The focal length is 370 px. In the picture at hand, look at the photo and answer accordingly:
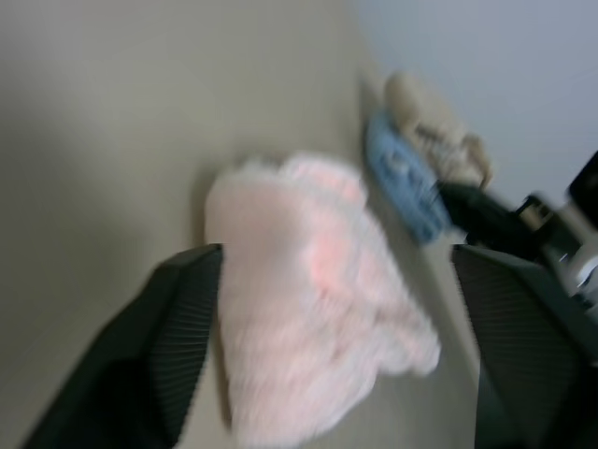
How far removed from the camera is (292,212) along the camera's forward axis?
0.15 m

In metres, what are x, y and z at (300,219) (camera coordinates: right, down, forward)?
(0.000, -0.003, 0.150)

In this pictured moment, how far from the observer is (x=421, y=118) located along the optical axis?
0.40 meters

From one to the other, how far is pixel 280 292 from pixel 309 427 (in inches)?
1.94

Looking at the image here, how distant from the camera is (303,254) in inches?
5.70

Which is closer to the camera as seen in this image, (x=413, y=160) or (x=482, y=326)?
(x=482, y=326)

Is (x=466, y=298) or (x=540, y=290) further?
(x=466, y=298)

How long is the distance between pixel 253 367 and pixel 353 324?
72mm

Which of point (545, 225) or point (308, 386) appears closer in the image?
point (308, 386)

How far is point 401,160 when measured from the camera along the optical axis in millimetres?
391

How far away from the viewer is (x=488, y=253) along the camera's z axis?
0.306 ft

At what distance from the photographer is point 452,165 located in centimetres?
40.7

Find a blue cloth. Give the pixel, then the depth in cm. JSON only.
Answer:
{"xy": [403, 178], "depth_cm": 39.5}

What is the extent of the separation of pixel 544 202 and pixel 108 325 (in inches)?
11.11

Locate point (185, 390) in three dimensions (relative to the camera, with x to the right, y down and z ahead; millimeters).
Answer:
(-23, 33, 74)

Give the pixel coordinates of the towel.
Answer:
(308, 299)

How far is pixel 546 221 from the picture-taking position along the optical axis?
244 millimetres

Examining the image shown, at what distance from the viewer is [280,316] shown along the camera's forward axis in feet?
0.42
